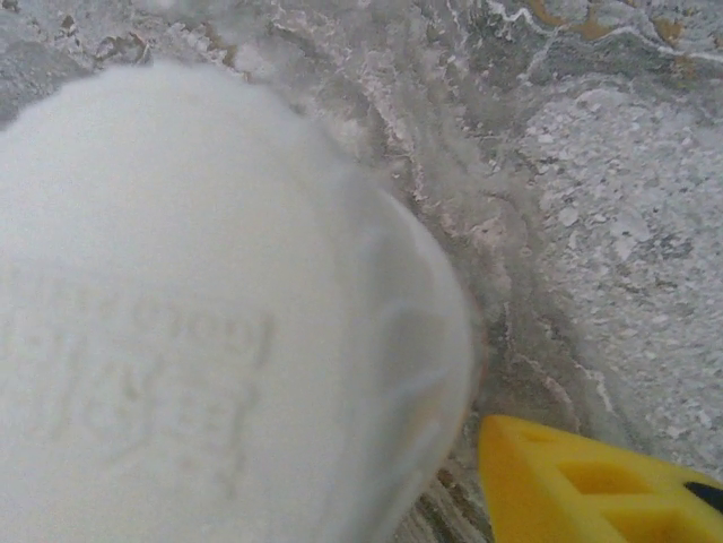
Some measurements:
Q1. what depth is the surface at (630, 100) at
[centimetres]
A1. 9.7

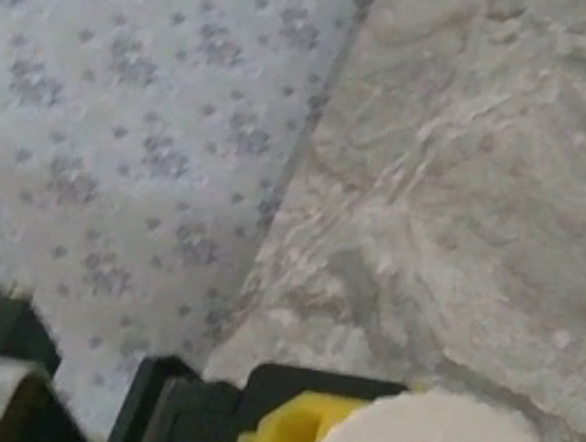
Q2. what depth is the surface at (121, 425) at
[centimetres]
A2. 21.4

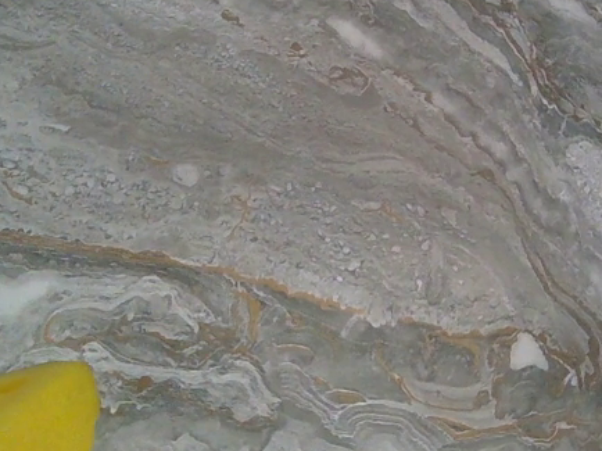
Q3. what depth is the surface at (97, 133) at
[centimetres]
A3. 23.2

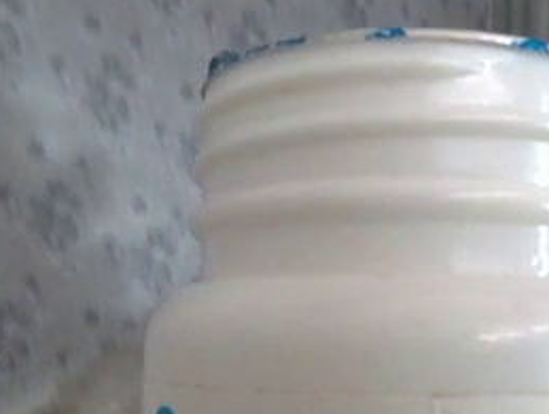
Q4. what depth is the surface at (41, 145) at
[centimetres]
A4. 55.7

